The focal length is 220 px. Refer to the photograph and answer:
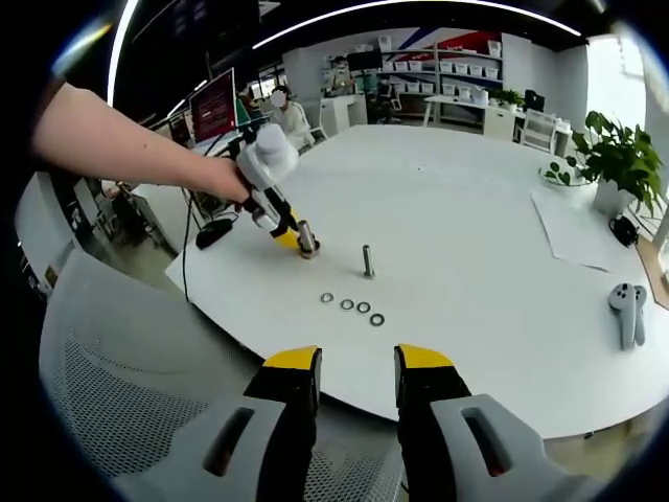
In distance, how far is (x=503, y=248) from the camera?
32.7cm

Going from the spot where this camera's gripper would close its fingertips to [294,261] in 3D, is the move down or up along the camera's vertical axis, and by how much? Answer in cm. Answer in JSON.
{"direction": "up", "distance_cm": 3.3}

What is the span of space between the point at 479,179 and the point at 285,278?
552 millimetres

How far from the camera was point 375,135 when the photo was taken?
915 mm

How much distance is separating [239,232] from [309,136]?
7.395ft

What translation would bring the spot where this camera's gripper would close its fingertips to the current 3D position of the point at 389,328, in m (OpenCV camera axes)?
(0.043, 0.047, 0.140)

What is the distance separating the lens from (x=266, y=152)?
24.7cm

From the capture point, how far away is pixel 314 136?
2.518 meters

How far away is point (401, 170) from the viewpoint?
58.9cm

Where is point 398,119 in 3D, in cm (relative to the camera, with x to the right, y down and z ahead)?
(119.0, -300.2, 435.5)

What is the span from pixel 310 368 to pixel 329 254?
1.001ft

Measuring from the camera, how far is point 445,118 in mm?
4095

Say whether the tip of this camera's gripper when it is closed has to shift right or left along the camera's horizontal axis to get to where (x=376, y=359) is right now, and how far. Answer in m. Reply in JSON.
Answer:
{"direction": "right", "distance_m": 0.024}

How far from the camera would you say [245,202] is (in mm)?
299

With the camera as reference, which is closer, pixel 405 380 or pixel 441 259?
pixel 405 380

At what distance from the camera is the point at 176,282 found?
39.5 centimetres

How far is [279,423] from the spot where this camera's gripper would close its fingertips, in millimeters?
86

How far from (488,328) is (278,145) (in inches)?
14.29

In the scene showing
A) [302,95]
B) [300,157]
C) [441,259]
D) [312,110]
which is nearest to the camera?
[441,259]

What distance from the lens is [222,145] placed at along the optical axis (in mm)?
562

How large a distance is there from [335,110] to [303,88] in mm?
2494

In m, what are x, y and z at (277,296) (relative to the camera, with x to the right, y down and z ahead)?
(-0.111, 0.075, 0.334)

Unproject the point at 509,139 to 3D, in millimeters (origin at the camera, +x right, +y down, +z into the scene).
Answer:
(2160, -1465, 2057)

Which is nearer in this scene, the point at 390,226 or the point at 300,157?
the point at 390,226

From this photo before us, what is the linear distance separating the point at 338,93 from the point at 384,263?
5452 mm

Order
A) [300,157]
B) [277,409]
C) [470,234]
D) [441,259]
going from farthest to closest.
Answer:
1. [300,157]
2. [470,234]
3. [441,259]
4. [277,409]

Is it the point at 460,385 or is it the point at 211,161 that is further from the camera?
the point at 211,161
